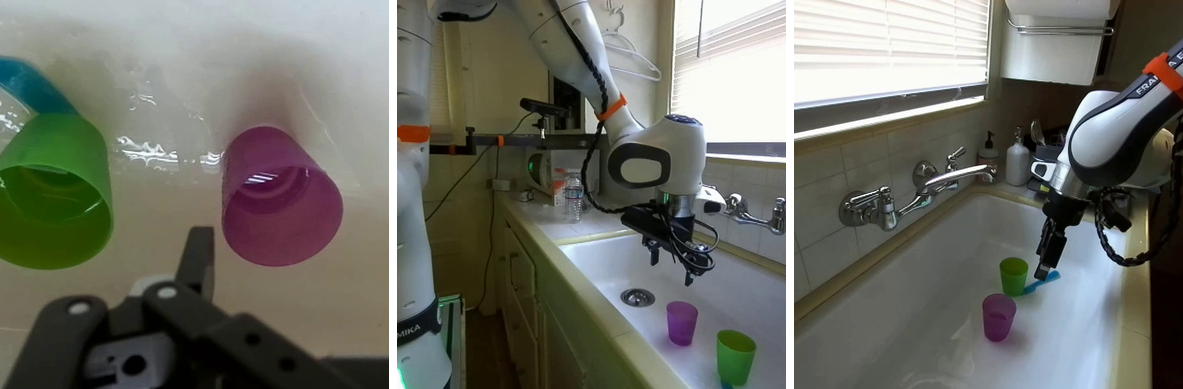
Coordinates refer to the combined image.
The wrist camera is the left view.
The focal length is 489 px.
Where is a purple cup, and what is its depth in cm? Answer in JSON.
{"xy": [280, 217], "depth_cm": 34.3}
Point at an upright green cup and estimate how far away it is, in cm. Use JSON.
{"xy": [40, 217], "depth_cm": 31.8}
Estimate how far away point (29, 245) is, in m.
0.299
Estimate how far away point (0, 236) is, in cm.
28.5
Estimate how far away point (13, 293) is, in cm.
40.3
